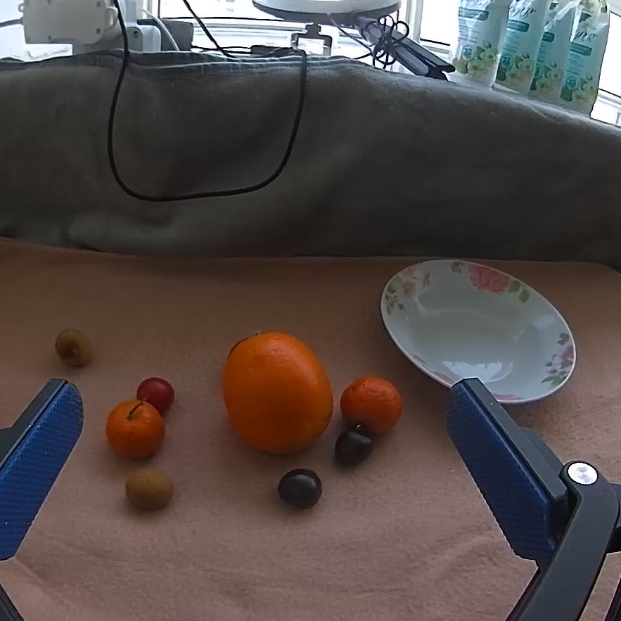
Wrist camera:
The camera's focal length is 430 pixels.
Prompt: Of the large orange near [275, 384] or the red cherry tomato near [154, 390], which one would someone be wrong to call the one on the right in this photo?
A) the large orange
B) the red cherry tomato
Response: B

Prompt: Would pulling the red cherry tomato near [154, 390] toward the large orange near [275, 384] mean dragging it to the right in the image?
A) no
B) yes
Response: B

